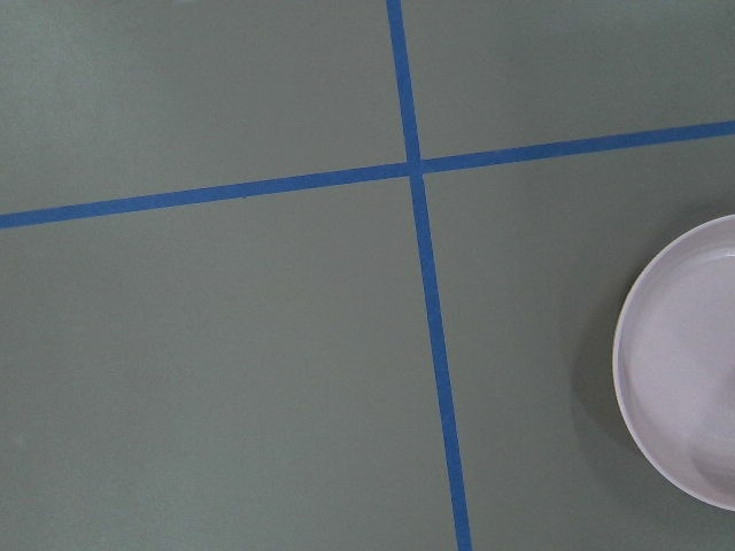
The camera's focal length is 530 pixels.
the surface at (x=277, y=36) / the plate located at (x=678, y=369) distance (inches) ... 14.7
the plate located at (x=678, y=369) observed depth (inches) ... 14.8
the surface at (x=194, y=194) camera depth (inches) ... 15.2
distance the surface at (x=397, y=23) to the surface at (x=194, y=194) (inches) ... 7.6
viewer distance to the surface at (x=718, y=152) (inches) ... 15.0
